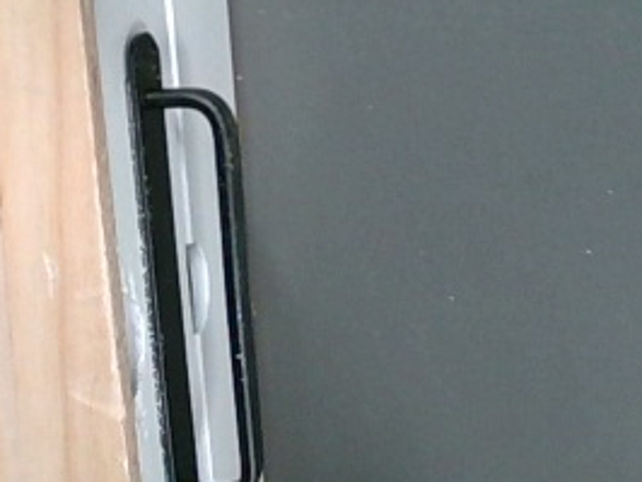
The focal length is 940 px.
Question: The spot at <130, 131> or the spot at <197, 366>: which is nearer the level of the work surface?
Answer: spot at <197, 366>

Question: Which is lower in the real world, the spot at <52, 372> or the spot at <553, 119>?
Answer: spot at <553, 119>

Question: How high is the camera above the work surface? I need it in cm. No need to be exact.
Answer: 49

